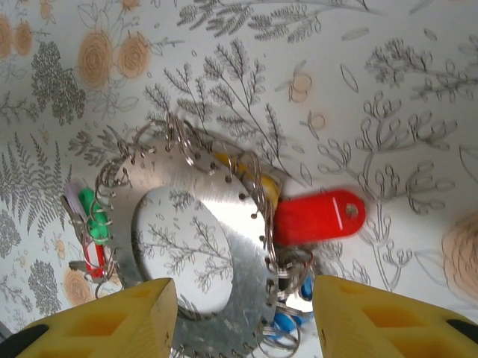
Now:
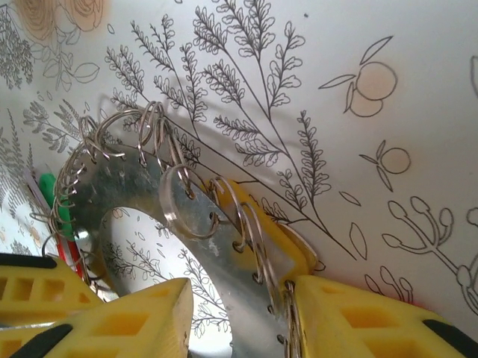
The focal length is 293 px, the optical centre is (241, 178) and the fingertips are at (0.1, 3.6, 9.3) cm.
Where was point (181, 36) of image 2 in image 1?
[195, 74]
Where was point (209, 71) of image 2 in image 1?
[213, 91]
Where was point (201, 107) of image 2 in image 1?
[208, 113]
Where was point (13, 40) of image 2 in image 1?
[71, 91]
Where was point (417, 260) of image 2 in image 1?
[338, 178]
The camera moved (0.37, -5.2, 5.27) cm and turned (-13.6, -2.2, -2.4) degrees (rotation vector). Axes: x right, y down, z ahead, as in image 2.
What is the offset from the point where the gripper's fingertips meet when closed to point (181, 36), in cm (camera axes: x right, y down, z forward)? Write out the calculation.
Same point in image 1: (195, 74)
Lens distortion: small
Without the rotation = (195, 74) rotated by (13.6, 2.2, 2.4) degrees = (208, -14)
Shift in y = -14 - 36 = -50 px
Pixels from centre = -14 - 178 = -192 px
Depth = (focal length * move down - pixels from centre * move ahead) / shift = (293 * (-5.2) - (-192) * 5.27) / (-50) = (-1523.6 - (-1011.84)) / (-50) = -511.76 / (-50) = 10.2 cm
Right of the camera = (x - centre x) * depth / focal length = (181 - 241) * 10.2 / 293 = -2.1 cm
Down from the camera = (y - centre y) * depth / focal length = (36 - 178) * 10.2 / 293 = -4.9 cm
From the fingertips = (right, down, depth) - fingertips = (-2.1, -4.9, 10.2) - (0.1, 3.6, 9.3) = (-2.2, -8.5, 0.9) cm
Between the fingers? no
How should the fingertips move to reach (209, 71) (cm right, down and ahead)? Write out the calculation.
Same point in image 1: (213, 91)
Lens distortion: small
Without the rotation = (213, 91) rotated by (13.6, 2.2, 2.4) degrees = (228, 7)
Shift in y = 7 - 71 = -64 px
Pixels from centre = 7 - 178 = -171 px
Depth = (focal length * move down - pixels from centre * move ahead) / shift = (293 * (-5.2) - (-171) * 5.27) / (-64) = (-1523.6 - (-901.17)) / (-64) = -622.43 / (-64) = 9.7 cm
Right of the camera = (x - centre x) * depth / focal length = (209 - 241) * 9.7 / 293 = -1.1 cm
Down from the camera = (y - centre y) * depth / focal length = (71 - 178) * 9.7 / 293 = -3.5 cm
From the fingertips = (right, down, depth) - fingertips = (-1.1, -3.5, 9.7) - (0.1, 3.6, 9.3) = (-1.2, -7.1, 0.4) cm
Between the fingers? no
